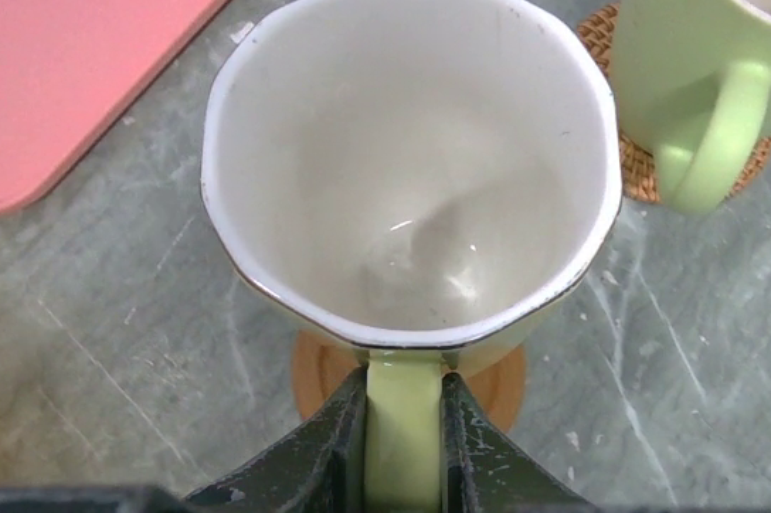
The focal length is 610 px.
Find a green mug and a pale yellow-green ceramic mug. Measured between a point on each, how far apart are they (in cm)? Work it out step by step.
Green mug: at (744, 37), depth ~ 16.0 cm
Pale yellow-green ceramic mug: at (410, 176), depth ~ 17.0 cm
Difference in the image plane ~ 9.5 cm
Depth difference = 17.0 - 16.0 = 1.0 cm
Total distance = sqrt(difference in the image plane**2 + depth difference**2) = sqrt(9.5**2 + 1.0**2) = 9.6 cm
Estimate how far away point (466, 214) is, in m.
0.175
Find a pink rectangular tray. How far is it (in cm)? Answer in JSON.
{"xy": [2, 54], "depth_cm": 26.1}
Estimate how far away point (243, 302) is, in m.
0.248
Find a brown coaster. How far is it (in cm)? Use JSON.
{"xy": [639, 189], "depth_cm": 25.5}
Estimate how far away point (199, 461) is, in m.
0.236
